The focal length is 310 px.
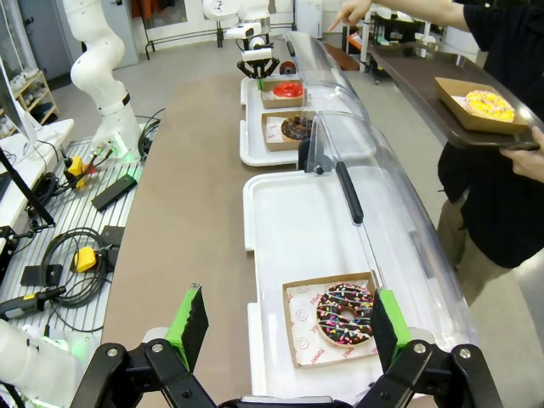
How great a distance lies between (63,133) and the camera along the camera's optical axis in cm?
103.6

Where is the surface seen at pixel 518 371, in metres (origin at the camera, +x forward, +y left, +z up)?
(0.982, -1.139, -0.756)

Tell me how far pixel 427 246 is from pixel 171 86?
304.7cm

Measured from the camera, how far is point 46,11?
283.4 cm

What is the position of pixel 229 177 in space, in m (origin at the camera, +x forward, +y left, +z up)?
(0.667, 0.103, 0.073)

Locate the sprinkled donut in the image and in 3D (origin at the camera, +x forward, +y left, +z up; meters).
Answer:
(344,315), at (0.409, -0.096, -0.148)

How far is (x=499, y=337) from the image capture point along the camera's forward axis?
3.662ft

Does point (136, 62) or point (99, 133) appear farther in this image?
point (136, 62)

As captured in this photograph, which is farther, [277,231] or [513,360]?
[513,360]

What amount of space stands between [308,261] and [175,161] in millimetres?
413

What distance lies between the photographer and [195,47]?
3.718 meters

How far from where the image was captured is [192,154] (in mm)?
727

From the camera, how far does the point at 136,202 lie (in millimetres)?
627

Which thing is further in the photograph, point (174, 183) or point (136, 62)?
point (136, 62)

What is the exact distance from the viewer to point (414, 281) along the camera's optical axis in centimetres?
46.7

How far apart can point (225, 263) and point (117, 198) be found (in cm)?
52.1

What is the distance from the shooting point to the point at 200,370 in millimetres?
402

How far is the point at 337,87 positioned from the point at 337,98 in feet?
0.134
